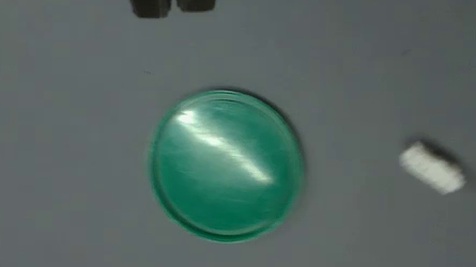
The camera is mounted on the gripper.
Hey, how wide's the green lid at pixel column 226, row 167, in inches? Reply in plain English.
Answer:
Maybe 3.5 inches.
